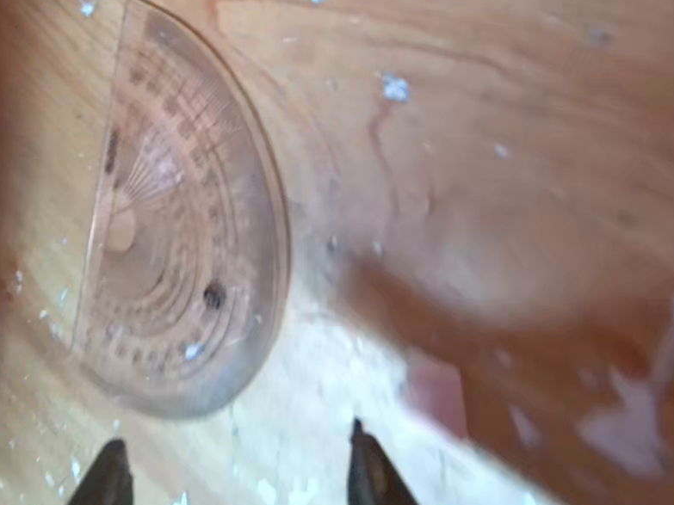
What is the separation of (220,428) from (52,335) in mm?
65

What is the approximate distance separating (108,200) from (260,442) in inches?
2.57

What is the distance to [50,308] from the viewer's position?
16.8cm

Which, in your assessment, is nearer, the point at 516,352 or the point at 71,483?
the point at 516,352

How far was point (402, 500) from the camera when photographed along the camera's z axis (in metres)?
0.09

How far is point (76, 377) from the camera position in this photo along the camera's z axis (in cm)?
17.0

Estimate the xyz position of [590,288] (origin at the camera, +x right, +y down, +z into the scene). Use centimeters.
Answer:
(3.6, 0.4, 9.5)

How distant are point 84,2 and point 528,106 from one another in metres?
0.10

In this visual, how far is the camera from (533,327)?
0.331 ft

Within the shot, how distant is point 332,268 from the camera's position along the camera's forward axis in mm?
115

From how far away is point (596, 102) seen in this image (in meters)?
0.09

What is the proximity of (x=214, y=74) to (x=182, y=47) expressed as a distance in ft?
0.03

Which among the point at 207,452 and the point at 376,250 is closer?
the point at 376,250

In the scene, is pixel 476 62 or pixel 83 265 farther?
pixel 83 265

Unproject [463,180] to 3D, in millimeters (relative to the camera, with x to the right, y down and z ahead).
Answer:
(20, -12, 98)

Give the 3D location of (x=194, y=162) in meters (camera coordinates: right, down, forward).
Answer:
(-0.032, -0.019, 0.124)

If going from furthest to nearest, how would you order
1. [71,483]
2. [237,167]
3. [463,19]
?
[71,483]
[237,167]
[463,19]

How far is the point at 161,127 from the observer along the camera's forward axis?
0.413 ft

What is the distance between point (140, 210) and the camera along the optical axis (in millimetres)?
137

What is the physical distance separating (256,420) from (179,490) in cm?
3.8

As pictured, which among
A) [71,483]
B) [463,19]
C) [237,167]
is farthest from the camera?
[71,483]

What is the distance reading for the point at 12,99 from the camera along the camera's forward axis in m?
0.15

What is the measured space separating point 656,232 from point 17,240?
0.16m
